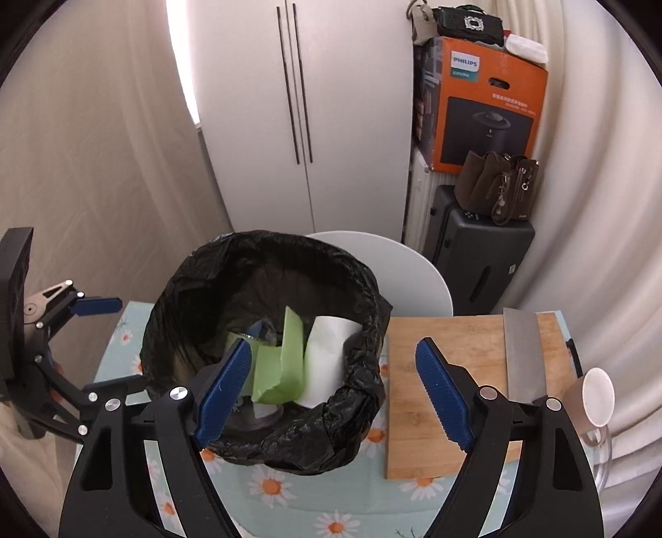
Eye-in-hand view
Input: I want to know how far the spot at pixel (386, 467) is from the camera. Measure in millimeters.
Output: 249
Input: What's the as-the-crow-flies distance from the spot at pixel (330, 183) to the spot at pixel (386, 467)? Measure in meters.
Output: 1.189
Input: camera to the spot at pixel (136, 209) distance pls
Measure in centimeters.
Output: 68.1
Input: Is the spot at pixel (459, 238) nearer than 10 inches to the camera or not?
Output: nope
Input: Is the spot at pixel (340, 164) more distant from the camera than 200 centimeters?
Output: nope
